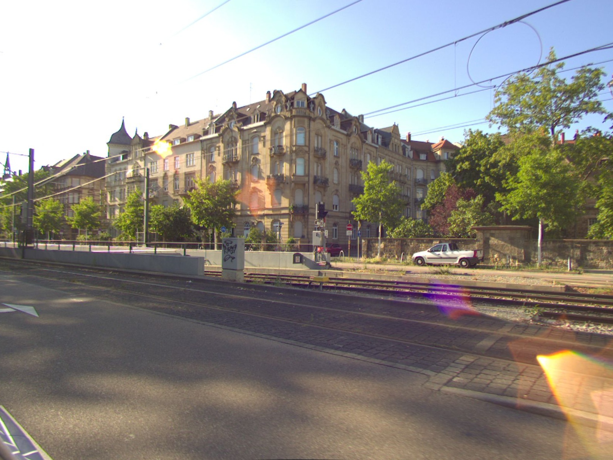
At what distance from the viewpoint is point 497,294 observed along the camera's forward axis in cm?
1182

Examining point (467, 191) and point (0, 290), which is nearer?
point (0, 290)

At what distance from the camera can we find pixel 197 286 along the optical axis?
11.7 metres

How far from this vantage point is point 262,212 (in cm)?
4902

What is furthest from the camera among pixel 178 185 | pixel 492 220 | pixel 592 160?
pixel 178 185

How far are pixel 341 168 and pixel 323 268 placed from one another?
34599 millimetres

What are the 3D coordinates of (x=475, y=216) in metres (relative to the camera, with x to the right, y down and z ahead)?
(12.52, -0.95, 28.48)

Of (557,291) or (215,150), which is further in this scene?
(215,150)

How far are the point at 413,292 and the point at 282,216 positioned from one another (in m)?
35.5

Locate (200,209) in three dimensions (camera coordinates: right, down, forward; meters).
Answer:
(-10.65, -2.05, 38.07)

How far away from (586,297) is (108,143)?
81.3 meters

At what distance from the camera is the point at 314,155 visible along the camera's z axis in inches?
1856

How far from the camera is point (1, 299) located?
8.93 m

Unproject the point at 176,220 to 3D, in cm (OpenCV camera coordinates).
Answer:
(-1721, -127, 5030)

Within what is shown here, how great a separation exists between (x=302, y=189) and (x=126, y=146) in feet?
156

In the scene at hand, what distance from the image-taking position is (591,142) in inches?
986

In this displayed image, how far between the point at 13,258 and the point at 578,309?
29445mm

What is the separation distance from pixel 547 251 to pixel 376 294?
18.1m

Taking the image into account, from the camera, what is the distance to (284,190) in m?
46.6

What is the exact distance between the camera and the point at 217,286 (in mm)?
11485

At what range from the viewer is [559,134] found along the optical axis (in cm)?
2386

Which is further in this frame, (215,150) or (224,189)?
(215,150)

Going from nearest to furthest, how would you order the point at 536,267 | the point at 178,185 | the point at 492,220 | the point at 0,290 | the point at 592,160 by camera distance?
the point at 0,290, the point at 536,267, the point at 592,160, the point at 492,220, the point at 178,185
